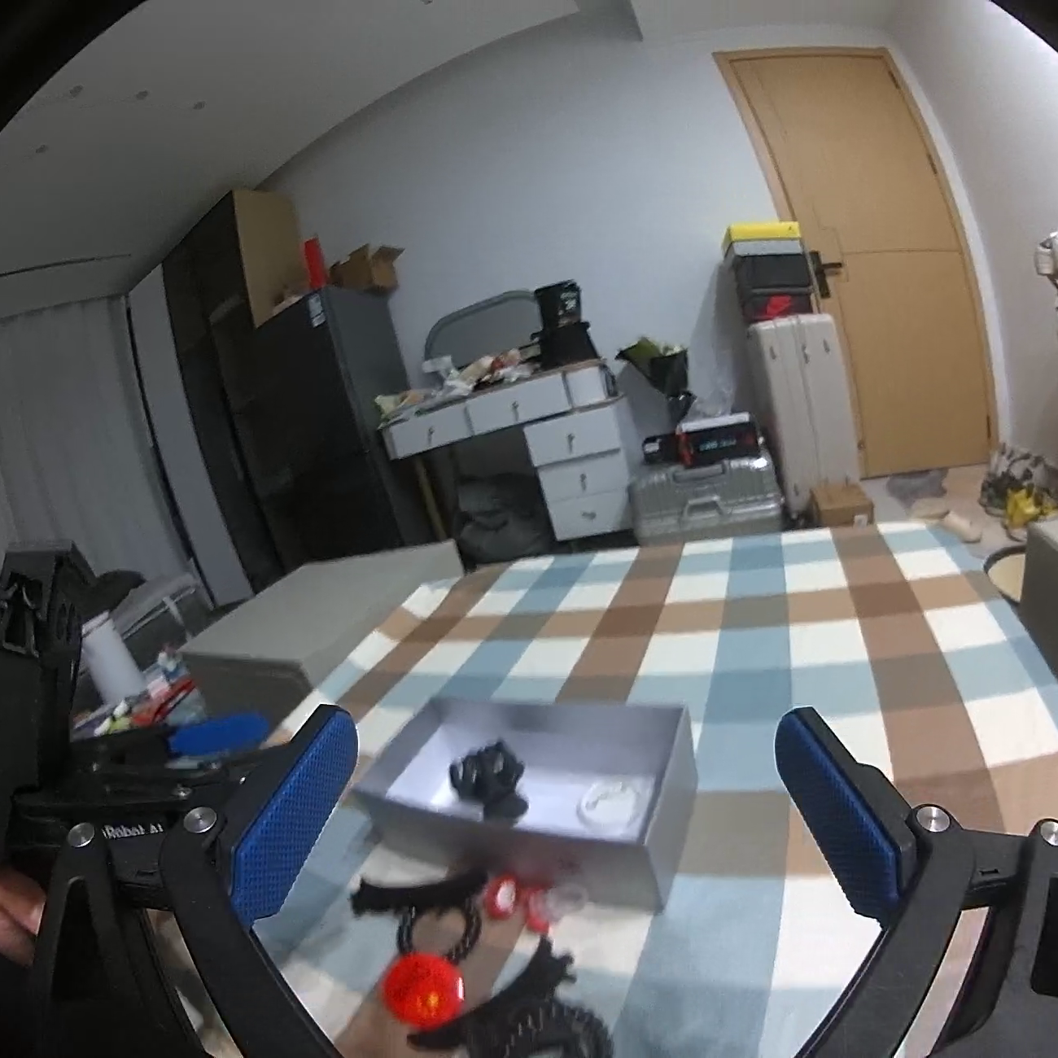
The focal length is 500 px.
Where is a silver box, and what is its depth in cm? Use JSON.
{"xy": [733, 497], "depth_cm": 145.4}
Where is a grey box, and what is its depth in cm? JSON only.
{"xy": [566, 747], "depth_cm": 30.7}
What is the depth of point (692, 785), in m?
0.265
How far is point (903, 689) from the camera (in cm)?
29.0
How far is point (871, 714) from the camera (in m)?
0.282
